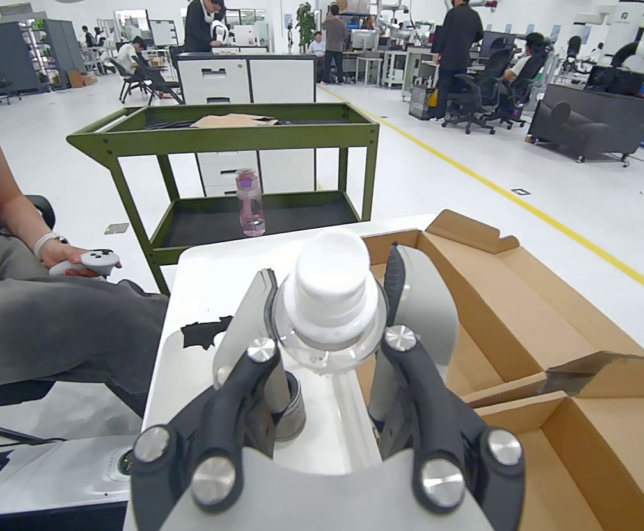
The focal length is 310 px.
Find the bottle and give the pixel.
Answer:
[331,303]

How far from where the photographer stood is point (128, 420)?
966 millimetres

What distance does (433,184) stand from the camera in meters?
2.419

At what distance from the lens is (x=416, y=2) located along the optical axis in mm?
5619

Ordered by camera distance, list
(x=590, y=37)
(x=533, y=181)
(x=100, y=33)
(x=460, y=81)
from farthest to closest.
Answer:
(x=100, y=33), (x=460, y=81), (x=590, y=37), (x=533, y=181)

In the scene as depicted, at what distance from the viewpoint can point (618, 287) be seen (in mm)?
1369

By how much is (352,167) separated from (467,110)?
242.5 cm

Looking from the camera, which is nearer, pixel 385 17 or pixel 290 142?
pixel 290 142

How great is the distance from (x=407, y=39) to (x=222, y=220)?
601.9 centimetres

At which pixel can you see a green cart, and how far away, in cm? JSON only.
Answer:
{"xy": [231, 138], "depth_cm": 74.7}

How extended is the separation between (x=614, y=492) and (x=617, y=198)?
3.023 meters

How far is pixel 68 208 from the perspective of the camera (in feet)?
7.215

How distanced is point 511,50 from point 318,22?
3.826 meters

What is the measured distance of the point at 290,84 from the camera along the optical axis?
5.696 feet

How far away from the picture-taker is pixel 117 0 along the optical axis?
566.0 cm

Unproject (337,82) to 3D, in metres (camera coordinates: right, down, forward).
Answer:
(0.287, -3.582, 5.925)

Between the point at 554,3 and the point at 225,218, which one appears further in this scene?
the point at 554,3

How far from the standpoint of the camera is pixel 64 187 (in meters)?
2.476

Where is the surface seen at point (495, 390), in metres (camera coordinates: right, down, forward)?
(0.181, 0.132, 0.302)
